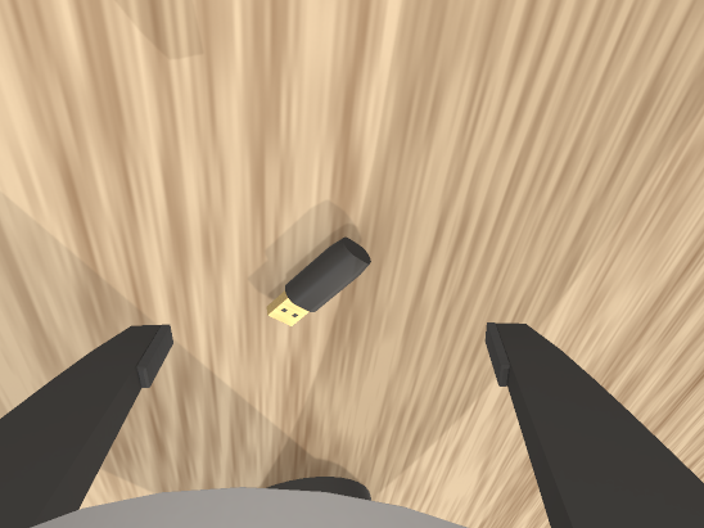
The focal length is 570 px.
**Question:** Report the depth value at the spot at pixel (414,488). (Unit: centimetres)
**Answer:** Roughly 36.3 centimetres

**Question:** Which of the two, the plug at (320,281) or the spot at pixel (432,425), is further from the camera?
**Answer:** The spot at pixel (432,425)

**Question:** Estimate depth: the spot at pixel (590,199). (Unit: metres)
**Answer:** Roughly 0.211 metres

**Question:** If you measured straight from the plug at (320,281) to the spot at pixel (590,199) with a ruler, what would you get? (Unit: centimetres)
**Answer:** Roughly 10.6 centimetres

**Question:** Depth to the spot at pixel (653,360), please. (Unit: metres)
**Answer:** Roughly 0.308 metres

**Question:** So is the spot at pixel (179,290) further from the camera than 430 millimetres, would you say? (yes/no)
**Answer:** No

